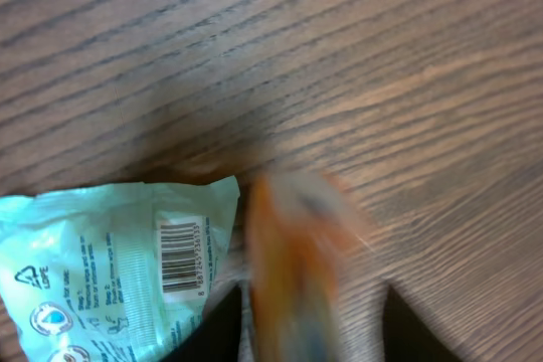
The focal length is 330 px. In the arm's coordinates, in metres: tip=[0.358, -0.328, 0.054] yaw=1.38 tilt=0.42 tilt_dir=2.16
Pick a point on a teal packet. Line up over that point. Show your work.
Teal packet: at (107, 252)
Going straight down, the gripper lands at: (271, 241)
Offset right in the image ≈ -0.058 m
Offset up in the image ≈ 0.007 m (measured parallel to the ground, though from here the point appears below the landing spot)
Image right, in the arm's axes = (cos(yaw), sin(yaw)) = (cos(1.38), sin(1.38)) = (0.190, 0.982)
Image up, in the arm's axes = (-sin(yaw), cos(yaw)) = (-0.982, 0.190)
Move = offset right * image right + offset up * image up = -0.058 * (0.190, 0.982) + 0.007 * (-0.982, 0.190) = (-0.018, -0.056) m
New position = tip + move = (0.358, -0.328) + (-0.018, -0.056) = (0.340, -0.384) m
Distance to move = sqrt((-0.018)^2 + (-0.056)^2) = 0.059 m
Lined up already (within 0.02 m)? 0.059 >= 0.02, so no
